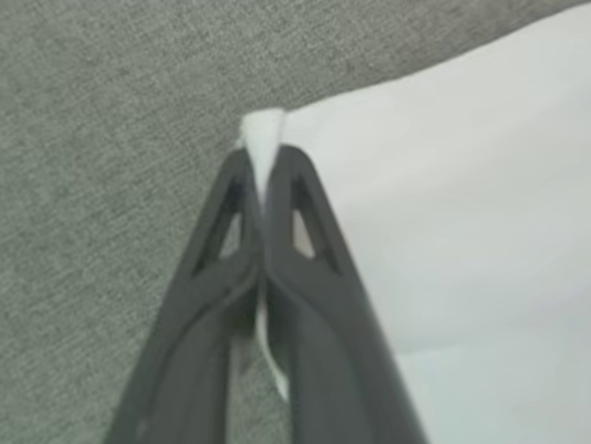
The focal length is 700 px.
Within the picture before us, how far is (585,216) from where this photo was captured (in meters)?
0.15

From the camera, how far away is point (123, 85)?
148mm

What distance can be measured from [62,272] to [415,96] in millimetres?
83

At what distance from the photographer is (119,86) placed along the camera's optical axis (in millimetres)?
148

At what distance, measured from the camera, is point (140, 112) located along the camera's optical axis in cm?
14.8

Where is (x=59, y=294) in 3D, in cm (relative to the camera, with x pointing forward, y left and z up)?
(14.2, 4.8, -1.5)

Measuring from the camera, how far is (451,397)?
0.474 ft

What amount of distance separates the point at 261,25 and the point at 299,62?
12 millimetres

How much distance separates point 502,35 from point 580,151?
0.03m

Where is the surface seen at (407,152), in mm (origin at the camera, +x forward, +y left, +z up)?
(147, -23, 15)

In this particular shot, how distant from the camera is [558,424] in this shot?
0.15 metres

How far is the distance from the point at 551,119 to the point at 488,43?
2.4 cm

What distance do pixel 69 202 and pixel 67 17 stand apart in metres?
0.04

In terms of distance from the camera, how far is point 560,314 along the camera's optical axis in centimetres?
14.7

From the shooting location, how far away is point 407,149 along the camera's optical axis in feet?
0.48

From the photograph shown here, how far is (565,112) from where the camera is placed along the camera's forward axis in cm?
15.0

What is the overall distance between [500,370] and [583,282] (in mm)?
25

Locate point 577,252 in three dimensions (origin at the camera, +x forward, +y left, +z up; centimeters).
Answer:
(14.8, -5.8, -0.6)
